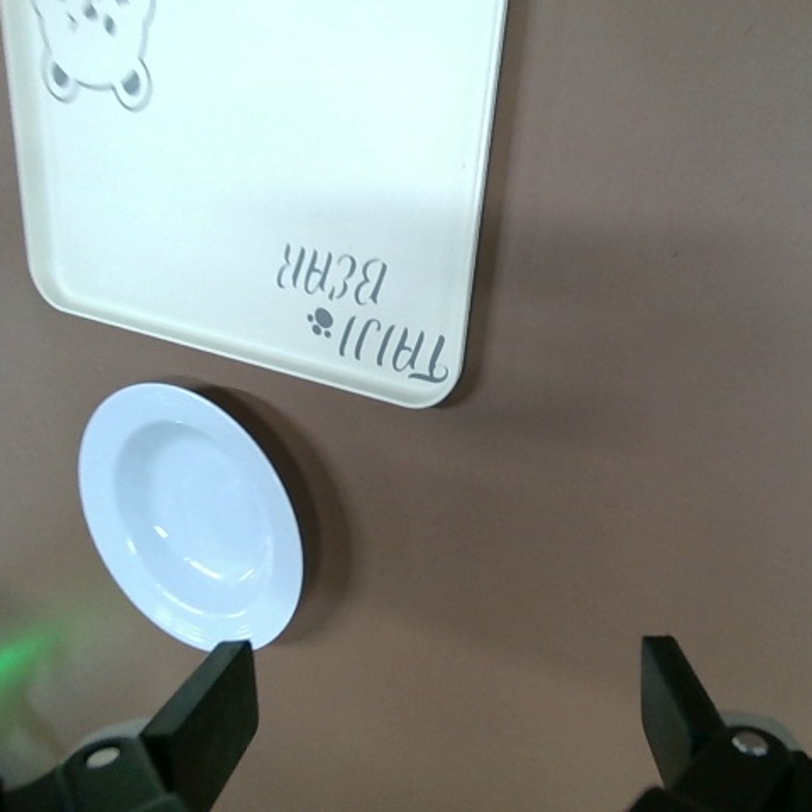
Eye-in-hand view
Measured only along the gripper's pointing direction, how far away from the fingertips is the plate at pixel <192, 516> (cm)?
34.4
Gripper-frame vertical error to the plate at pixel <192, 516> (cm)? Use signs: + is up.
-6.5
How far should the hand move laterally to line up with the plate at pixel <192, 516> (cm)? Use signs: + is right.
-22.2
